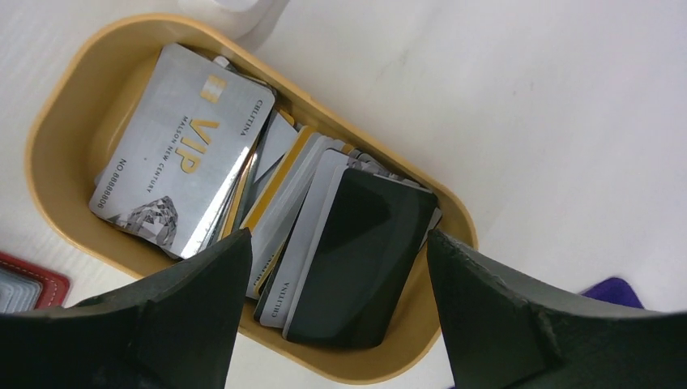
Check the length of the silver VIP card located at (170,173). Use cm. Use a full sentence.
At its longest, the silver VIP card located at (170,173) measures roughly 8.5 cm.
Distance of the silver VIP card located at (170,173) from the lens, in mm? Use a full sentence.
The distance from the camera to the silver VIP card located at (170,173) is 159 mm.
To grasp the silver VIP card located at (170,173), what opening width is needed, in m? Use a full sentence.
The silver VIP card located at (170,173) is approximately 0.054 m in width.
